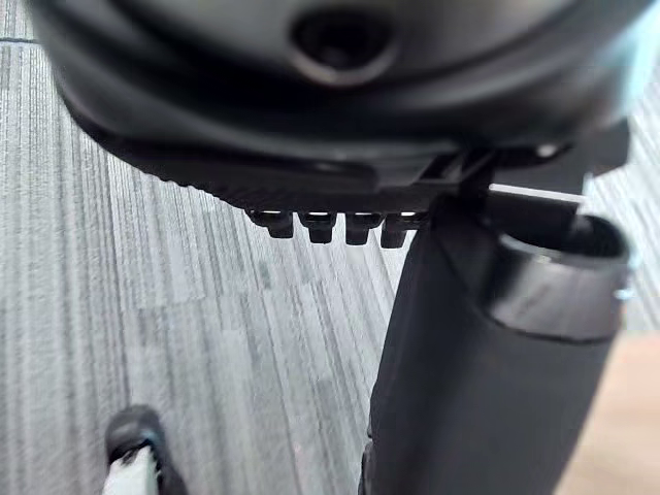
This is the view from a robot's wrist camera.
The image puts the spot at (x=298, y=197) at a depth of 7.7 cm.
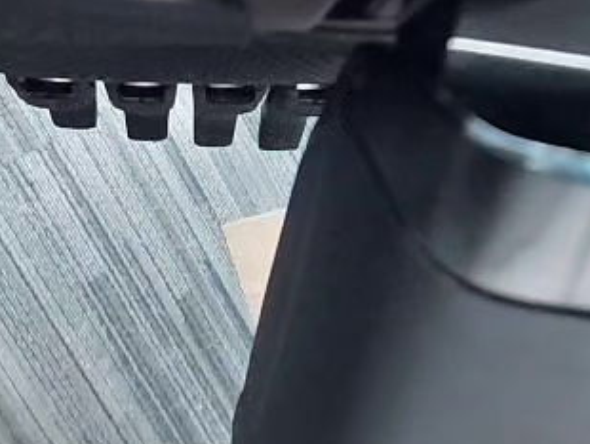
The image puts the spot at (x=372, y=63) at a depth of 6.2 cm.
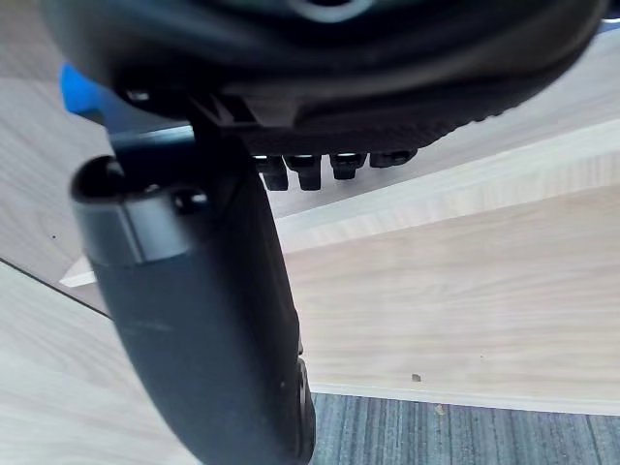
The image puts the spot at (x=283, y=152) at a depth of 7.7 cm.
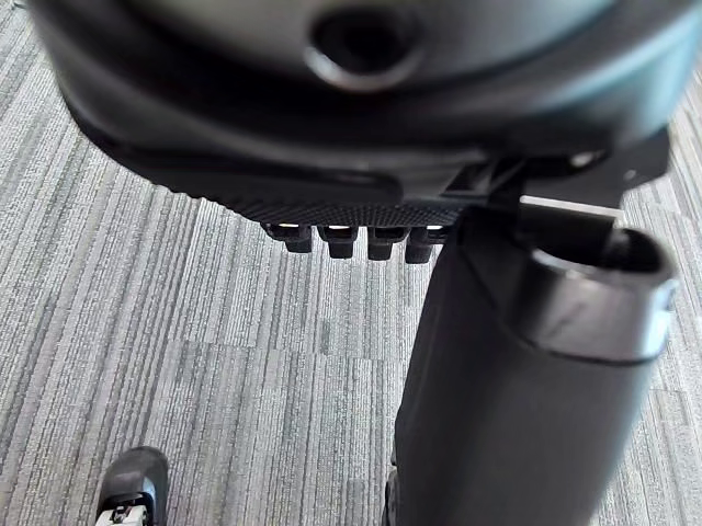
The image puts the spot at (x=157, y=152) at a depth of 5.3 cm.
